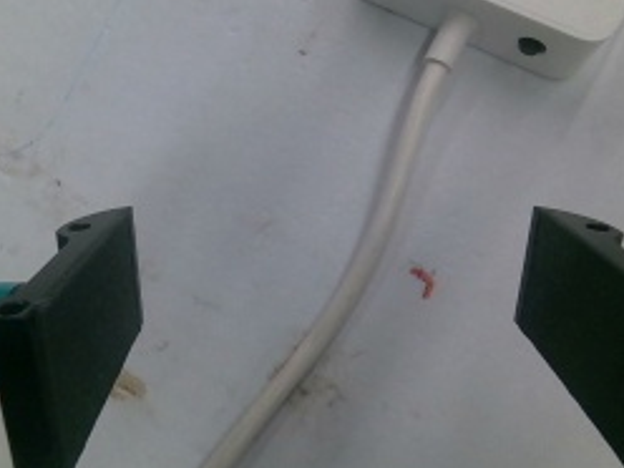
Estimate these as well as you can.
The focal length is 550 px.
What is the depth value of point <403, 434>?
Its depth is about 7.2 inches.
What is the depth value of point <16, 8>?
Its depth is about 8.4 inches.
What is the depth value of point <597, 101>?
Its depth is about 7.5 inches.
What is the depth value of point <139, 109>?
Its depth is about 8.0 inches.
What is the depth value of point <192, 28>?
Its depth is about 8.1 inches.
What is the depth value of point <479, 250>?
Its depth is about 7.4 inches.
